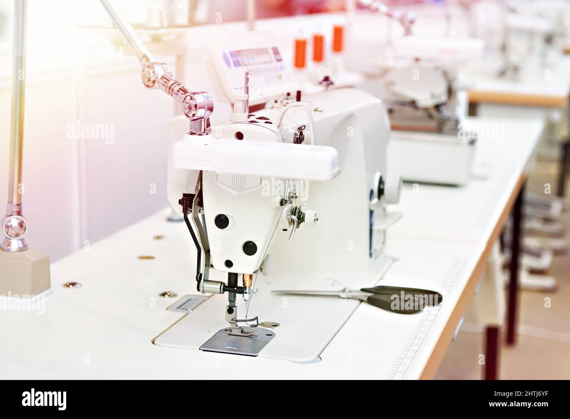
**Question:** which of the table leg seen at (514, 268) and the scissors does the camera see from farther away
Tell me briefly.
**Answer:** It would be the table leg.

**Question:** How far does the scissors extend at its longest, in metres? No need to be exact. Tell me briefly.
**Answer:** About 0.2 metres.

